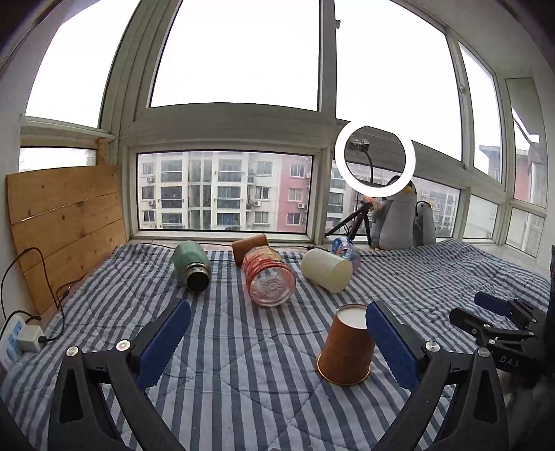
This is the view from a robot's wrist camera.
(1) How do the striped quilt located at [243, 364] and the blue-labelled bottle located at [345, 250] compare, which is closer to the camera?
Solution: The striped quilt.
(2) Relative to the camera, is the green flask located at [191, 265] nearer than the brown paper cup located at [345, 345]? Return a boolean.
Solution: False
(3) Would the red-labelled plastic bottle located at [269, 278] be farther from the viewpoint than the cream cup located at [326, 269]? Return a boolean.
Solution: False
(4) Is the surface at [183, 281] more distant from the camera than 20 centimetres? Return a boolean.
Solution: True
